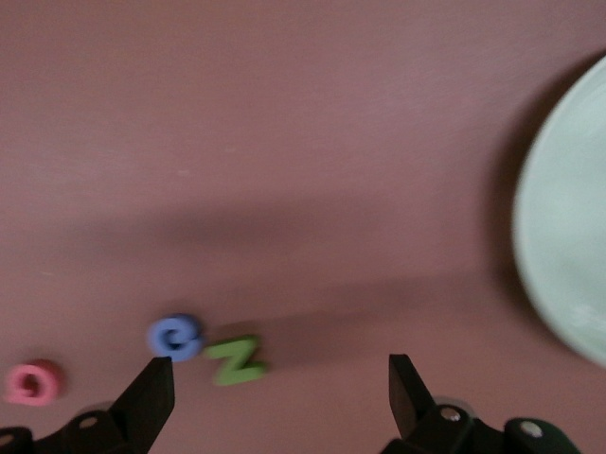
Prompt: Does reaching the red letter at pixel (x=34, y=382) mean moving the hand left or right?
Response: left

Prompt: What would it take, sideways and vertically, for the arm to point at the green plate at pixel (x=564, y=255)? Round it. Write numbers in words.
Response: right: seventeen centimetres; up: four centimetres

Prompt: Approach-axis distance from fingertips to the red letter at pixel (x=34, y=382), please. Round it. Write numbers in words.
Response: nine centimetres

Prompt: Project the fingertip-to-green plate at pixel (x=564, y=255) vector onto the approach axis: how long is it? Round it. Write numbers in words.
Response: six centimetres

